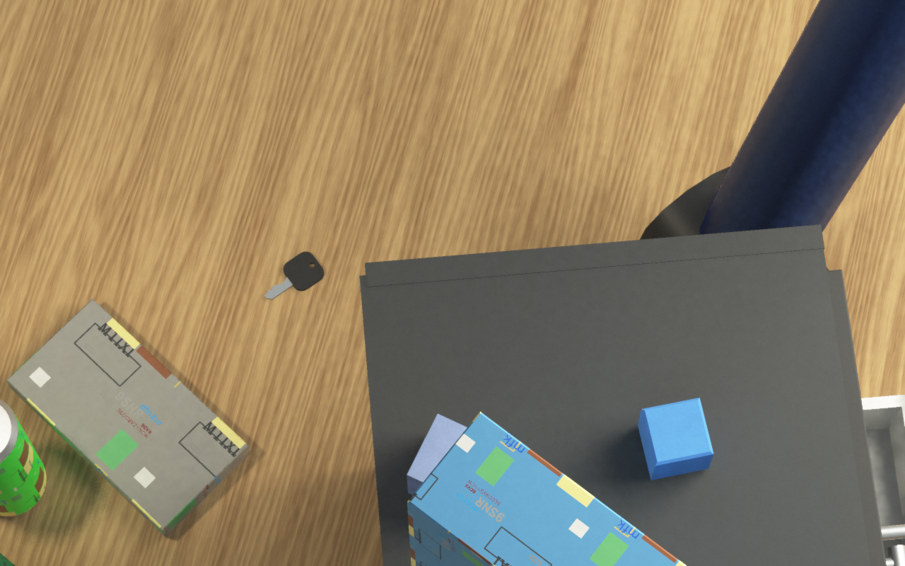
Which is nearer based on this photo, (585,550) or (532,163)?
(585,550)

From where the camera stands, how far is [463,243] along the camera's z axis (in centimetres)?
187.8

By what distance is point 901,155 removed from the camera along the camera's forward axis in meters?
1.902

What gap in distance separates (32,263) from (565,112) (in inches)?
16.44

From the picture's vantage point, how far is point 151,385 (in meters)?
1.818

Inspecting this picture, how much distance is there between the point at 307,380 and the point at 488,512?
30.10 inches

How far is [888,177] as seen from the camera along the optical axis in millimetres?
1896

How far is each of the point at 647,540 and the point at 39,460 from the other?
2.634ft

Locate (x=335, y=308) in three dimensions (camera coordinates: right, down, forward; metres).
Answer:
(-0.087, 0.019, 1.861)

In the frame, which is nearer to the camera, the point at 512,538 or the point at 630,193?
the point at 512,538

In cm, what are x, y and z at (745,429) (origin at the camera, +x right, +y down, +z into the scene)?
(16.1, 8.1, 138.2)

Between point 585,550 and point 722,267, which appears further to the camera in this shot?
point 722,267

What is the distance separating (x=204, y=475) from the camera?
1.795 meters

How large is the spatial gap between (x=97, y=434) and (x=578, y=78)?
45.7cm

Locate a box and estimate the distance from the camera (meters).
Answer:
[129,417], 1.810 meters

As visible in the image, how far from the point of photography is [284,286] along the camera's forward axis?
186.4cm

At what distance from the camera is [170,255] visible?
187.4cm

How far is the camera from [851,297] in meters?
1.863
